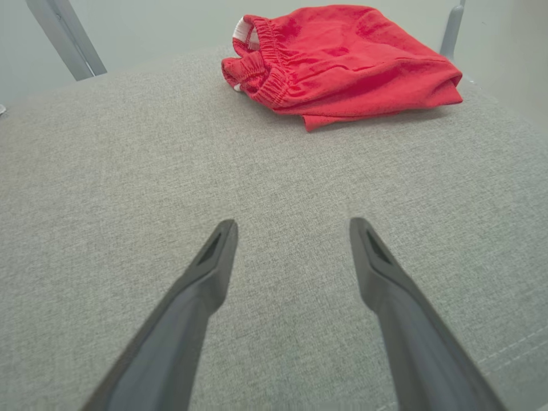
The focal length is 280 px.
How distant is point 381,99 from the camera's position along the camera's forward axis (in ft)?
0.723

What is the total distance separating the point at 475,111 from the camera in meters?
0.236

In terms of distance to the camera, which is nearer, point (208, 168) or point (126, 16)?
point (208, 168)

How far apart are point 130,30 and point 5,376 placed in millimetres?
671

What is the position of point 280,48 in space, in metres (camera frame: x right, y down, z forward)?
(0.006, -0.151, 0.268)

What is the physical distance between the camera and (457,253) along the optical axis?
163 mm

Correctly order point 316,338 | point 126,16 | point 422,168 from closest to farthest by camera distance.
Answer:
point 316,338, point 422,168, point 126,16

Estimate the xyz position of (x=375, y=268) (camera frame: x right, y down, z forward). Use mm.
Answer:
(31, 19, 84)

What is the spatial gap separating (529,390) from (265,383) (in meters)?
0.134

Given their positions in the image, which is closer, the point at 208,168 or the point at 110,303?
the point at 110,303

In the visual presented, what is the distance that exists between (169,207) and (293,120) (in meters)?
0.125

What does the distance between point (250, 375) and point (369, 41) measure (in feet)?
1.041

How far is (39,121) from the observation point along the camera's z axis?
0.286 meters

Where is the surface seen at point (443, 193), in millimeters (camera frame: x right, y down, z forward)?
(115, -8, 187)

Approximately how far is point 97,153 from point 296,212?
179 mm

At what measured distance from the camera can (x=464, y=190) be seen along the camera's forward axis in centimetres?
18.7

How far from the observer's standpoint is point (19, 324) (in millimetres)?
157

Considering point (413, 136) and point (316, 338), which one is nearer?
point (316, 338)

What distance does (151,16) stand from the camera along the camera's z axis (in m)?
0.586

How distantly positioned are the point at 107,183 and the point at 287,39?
217mm

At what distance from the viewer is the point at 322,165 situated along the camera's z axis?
208 millimetres

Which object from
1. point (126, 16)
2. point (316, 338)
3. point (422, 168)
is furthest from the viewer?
point (126, 16)

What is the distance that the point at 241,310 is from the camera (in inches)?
6.03
